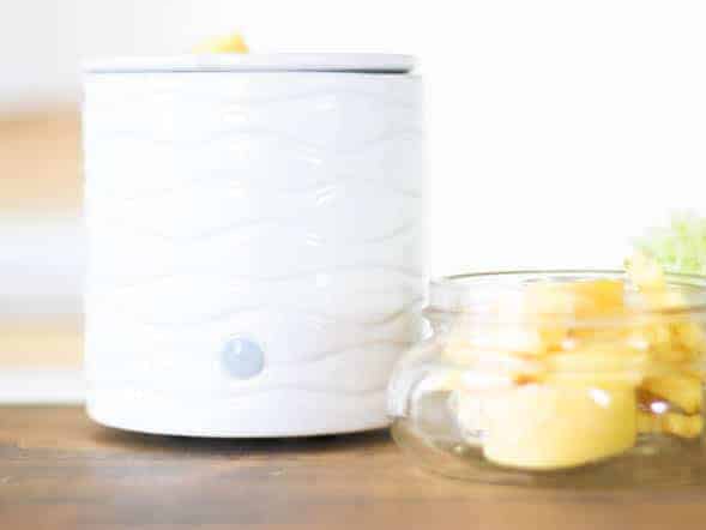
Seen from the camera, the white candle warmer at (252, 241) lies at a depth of 0.68m.
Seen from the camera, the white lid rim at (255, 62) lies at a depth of 0.68m.
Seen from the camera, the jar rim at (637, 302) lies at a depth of 0.65m.
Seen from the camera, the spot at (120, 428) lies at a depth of 0.72m.
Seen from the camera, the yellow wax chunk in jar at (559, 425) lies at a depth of 0.63m.
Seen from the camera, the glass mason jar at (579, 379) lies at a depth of 0.63m.
